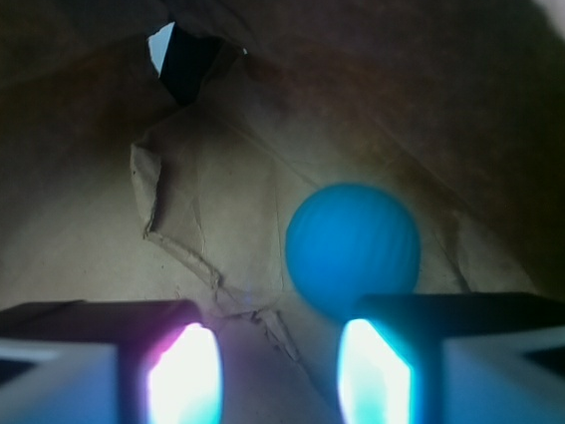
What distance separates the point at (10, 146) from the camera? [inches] It's about 4.1 inches away.
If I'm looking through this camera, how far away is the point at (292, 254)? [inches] 3.9 inches, roughly.
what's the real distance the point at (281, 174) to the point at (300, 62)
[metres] They're about 0.042 metres apart.
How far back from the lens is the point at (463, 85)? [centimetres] 7.4 centimetres from the camera.
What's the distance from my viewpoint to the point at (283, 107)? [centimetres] Estimated at 12.0 centimetres.
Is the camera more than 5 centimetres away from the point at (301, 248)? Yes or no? Yes.
